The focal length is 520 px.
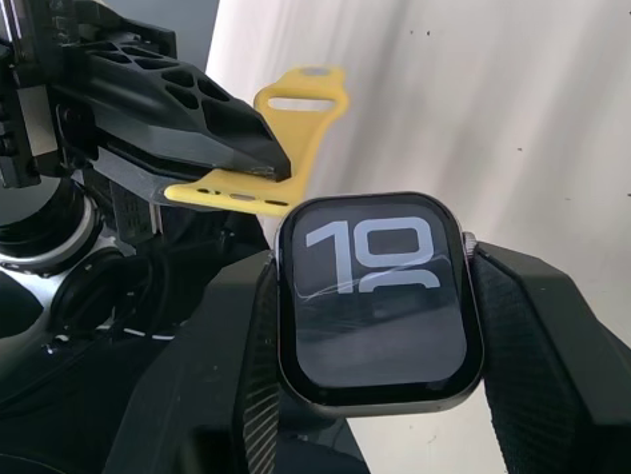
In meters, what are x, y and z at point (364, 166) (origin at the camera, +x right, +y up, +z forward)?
(0.025, 0.036, 0.266)

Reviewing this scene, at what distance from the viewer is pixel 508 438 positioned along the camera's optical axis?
7.9cm

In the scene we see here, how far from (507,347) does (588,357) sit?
0.050 ft

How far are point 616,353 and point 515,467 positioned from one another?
0.080ft

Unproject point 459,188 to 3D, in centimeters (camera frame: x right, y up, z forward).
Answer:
(5.3, 1.8, 19.3)

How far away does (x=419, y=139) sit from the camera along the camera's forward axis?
0.222 metres

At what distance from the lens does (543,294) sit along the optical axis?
7.3 centimetres

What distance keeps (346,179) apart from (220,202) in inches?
6.40

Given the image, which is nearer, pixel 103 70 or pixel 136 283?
pixel 103 70

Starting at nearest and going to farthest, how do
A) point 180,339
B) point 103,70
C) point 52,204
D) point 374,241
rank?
1. point 180,339
2. point 374,241
3. point 103,70
4. point 52,204

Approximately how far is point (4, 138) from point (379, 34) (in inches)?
7.25

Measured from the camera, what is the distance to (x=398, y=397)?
8.6 centimetres

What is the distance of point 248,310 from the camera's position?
0.078m

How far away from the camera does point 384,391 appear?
8.6 centimetres

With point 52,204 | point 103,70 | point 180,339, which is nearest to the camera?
point 180,339

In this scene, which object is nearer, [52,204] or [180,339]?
[180,339]

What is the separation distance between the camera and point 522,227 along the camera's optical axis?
165 mm

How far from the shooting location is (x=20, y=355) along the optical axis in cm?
34.0

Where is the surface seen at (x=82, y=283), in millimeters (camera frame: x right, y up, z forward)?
(-150, -30, 343)

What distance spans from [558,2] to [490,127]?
0.145ft

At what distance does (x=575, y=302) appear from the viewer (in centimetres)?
7.2

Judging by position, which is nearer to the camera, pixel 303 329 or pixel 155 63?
pixel 303 329

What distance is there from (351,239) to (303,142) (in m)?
0.068
